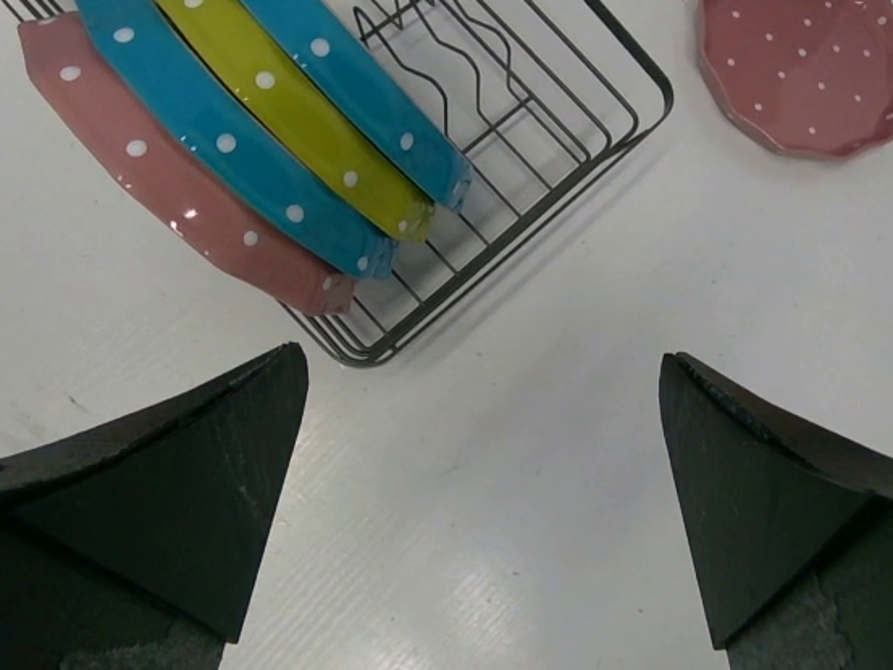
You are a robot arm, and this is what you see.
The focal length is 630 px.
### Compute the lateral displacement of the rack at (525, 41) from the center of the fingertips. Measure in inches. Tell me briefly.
Just about 0.6 inches right.

